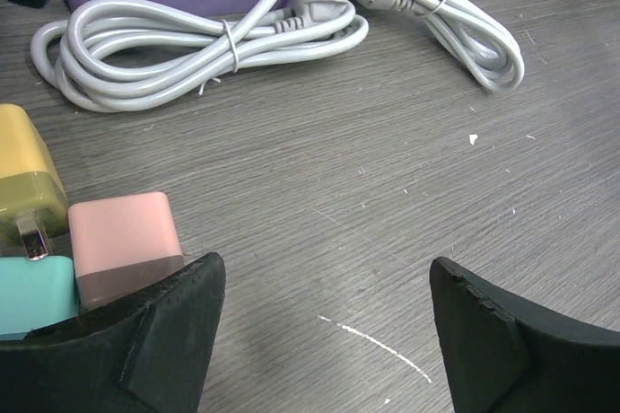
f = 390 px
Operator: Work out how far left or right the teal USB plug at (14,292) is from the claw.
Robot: 11.4 centimeters to the left
